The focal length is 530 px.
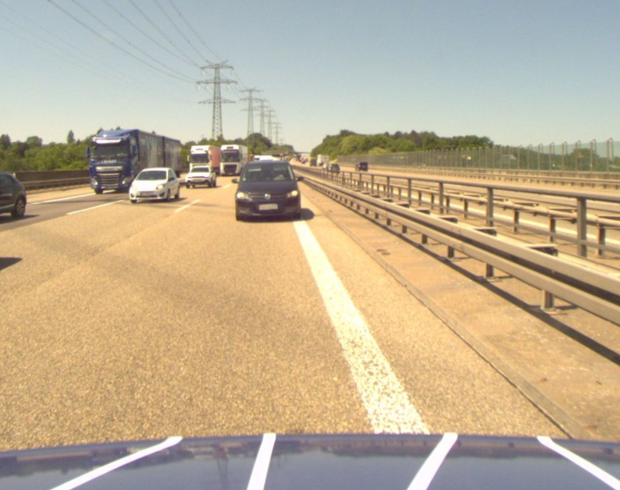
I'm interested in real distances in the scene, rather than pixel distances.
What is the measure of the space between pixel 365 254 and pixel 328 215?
6150 millimetres

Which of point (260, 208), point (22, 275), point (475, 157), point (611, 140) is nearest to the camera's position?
point (22, 275)

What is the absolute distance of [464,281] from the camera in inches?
281

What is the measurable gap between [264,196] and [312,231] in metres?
1.73

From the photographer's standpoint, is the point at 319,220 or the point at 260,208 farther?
the point at 319,220

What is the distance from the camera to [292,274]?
8039 millimetres

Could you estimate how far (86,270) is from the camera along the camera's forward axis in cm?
865

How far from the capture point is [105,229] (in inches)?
548

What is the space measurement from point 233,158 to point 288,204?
52730 mm

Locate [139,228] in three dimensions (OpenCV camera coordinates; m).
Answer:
(-4.55, -0.44, 13.89)

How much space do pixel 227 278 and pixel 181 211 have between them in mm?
11465

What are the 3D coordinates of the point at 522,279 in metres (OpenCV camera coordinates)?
(1.74, 0.26, 4.71)

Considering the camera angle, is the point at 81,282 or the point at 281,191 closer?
the point at 81,282

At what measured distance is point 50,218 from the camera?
1708cm

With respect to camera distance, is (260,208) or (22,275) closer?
(22,275)

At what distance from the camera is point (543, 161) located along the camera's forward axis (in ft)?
161

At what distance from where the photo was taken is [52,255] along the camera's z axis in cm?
1001

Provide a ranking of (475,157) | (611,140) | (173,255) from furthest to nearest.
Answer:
1. (475,157)
2. (611,140)
3. (173,255)

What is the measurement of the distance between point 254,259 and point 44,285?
333 centimetres

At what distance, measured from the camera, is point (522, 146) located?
5276 cm

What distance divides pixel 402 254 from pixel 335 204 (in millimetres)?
10512

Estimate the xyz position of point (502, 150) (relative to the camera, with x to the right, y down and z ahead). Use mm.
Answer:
(19688, -9953, 56526)

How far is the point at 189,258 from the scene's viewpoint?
948 cm
